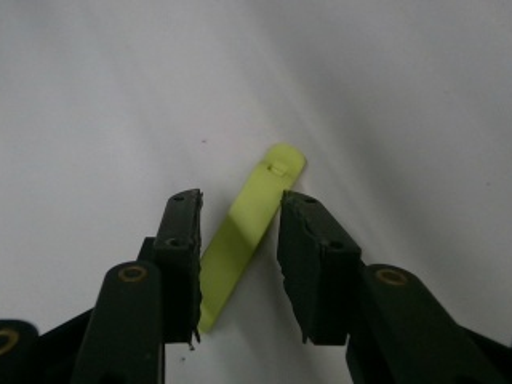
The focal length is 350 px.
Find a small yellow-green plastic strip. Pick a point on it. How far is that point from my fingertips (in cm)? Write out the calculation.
Where the fingertips would meet: at (233, 212), depth ~ 11.2 cm
Small yellow-green plastic strip: at (244, 232), depth ~ 10.2 cm
Forward = object depth - fingertip depth = 10.2 - 11.2 = -1.0 cm
Right of the fingertips ~ 0.2 cm
Down from the fingertips ~ 0.5 cm
Distance = sqrt(forward**2 + right**2 + down**2) = sqrt((-1.0)**2 + 0.2**2 + 0.5**2) = 1.1 cm
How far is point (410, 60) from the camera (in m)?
0.128
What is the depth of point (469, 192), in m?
0.115
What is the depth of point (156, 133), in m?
0.130
